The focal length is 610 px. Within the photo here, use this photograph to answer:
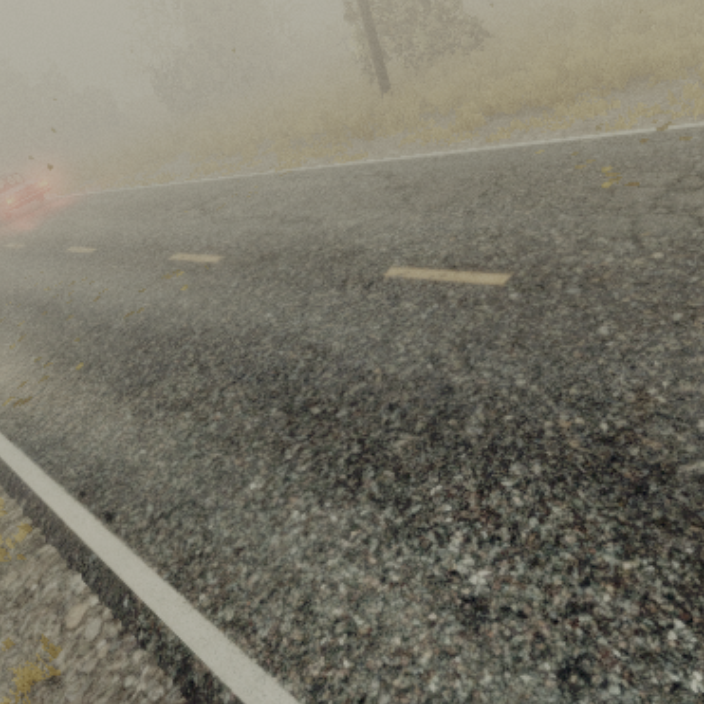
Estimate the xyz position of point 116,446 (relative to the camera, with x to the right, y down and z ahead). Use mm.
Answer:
(-2221, 851, 5981)

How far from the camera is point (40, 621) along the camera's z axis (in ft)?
15.7

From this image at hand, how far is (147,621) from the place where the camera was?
424cm

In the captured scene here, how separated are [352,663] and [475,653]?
0.65 meters

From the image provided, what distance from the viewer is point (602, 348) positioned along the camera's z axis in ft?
14.1

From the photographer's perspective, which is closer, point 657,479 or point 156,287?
point 657,479

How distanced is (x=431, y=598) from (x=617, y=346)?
213 cm

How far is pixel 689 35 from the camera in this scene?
32.8ft

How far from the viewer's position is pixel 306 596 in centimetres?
379

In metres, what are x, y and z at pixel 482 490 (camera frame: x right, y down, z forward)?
(0.79, 0.80, 3.81)

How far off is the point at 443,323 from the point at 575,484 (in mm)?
2092

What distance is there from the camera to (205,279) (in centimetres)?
856

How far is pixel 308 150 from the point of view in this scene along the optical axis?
44.4 feet

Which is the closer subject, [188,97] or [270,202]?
[270,202]

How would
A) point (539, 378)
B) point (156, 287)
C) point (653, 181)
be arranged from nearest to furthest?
point (539, 378) → point (653, 181) → point (156, 287)

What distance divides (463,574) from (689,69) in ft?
30.1

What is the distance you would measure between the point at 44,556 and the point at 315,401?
2.54 m

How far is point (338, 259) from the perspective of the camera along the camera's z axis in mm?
7357

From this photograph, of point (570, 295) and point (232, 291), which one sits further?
point (232, 291)

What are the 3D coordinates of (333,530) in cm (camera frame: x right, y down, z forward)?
(-12, 110, 407)

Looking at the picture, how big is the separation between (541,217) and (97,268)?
8458mm

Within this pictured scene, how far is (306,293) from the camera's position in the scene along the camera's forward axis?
692 cm

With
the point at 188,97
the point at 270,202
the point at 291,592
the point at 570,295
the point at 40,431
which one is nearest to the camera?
the point at 291,592
